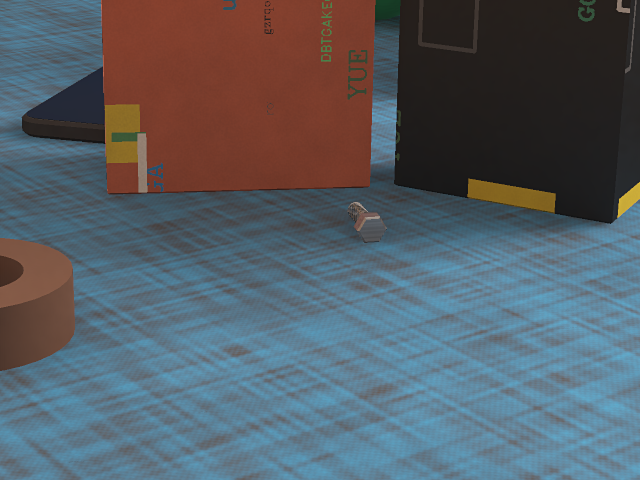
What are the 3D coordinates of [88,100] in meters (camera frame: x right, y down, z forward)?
(-0.100, -0.060, 0.692)

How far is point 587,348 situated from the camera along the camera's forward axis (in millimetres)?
470

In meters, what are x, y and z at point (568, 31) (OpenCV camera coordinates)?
(0.087, -0.073, 0.561)

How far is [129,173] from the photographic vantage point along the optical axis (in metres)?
0.594

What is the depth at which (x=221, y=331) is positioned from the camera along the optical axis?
1.565ft

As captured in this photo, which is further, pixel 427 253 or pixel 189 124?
pixel 189 124

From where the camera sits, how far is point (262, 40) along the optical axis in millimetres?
584

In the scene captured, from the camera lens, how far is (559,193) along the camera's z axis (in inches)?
22.85

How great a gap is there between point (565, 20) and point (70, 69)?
301 mm

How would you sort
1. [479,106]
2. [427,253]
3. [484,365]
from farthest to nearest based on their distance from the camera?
[479,106] → [427,253] → [484,365]

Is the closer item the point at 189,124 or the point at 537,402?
the point at 537,402

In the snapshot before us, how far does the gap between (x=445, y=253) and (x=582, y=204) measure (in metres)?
0.065

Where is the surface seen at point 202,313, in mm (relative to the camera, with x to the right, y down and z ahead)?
(-36, 23, 490)

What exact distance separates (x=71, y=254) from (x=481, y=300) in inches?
5.48

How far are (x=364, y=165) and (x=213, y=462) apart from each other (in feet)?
0.747

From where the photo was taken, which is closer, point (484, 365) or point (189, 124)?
point (484, 365)

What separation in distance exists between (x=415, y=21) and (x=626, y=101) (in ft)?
0.274

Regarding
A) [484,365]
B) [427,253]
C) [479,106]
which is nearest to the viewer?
[484,365]

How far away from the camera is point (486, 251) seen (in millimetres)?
546

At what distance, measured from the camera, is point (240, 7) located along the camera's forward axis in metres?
0.579

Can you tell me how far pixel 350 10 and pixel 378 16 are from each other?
303 mm

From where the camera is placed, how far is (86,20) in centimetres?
88.3

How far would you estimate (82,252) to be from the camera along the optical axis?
53.8 centimetres
